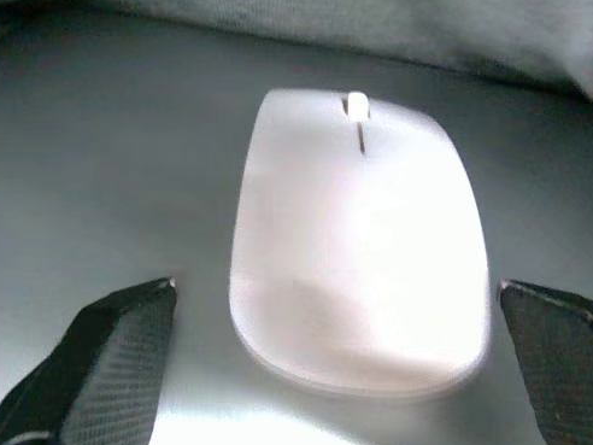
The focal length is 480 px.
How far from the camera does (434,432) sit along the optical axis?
3.46 inches

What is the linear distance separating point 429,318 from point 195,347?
4.7cm

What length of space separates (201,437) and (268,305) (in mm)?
29

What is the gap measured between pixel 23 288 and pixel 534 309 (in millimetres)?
106

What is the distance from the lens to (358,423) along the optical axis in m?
0.09

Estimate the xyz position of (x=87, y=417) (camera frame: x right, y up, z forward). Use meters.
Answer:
(-0.027, -0.026, 0.060)

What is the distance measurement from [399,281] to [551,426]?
0.04 metres

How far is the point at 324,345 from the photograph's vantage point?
94 mm

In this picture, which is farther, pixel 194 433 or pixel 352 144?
pixel 352 144

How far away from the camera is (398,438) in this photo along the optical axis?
87 mm

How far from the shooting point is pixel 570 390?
0.250 feet

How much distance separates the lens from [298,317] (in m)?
0.10

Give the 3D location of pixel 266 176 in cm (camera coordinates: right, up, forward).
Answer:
(-0.7, 1.1, 11.4)

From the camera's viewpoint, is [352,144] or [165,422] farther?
[352,144]

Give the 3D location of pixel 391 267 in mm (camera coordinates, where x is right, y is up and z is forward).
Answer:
(20, -9, 100)

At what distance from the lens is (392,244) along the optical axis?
0.10 metres

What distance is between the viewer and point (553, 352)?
0.267ft

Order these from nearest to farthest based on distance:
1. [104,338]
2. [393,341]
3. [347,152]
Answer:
[104,338], [393,341], [347,152]

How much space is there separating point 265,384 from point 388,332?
2.6 centimetres

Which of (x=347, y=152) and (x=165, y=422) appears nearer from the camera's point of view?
(x=165, y=422)

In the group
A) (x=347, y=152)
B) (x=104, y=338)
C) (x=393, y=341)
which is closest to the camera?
(x=104, y=338)

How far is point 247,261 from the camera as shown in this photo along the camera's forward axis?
0.10m

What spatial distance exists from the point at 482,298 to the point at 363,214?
3.1cm
